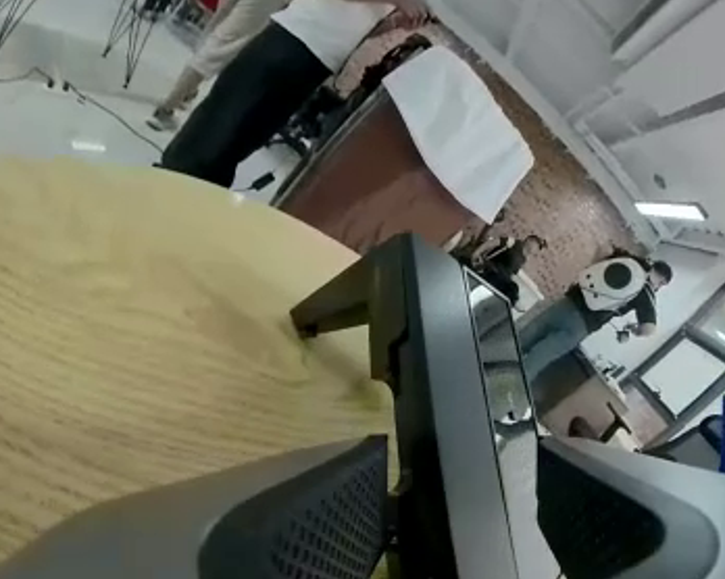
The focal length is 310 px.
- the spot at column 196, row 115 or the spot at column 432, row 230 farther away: the spot at column 196, row 115
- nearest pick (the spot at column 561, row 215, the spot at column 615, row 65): the spot at column 615, row 65
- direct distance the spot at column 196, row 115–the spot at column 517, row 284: 3.15 m
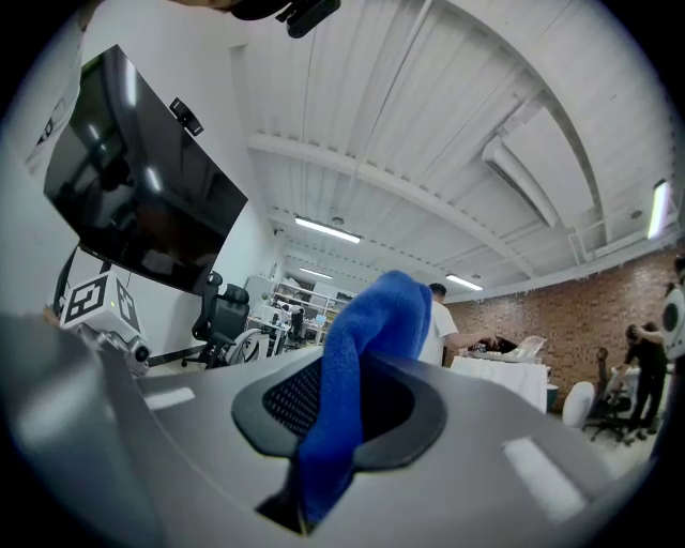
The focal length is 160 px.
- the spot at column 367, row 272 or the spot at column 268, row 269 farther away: the spot at column 367, row 272
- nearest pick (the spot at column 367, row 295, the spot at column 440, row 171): the spot at column 367, row 295
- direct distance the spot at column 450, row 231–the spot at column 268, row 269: 4.03 m
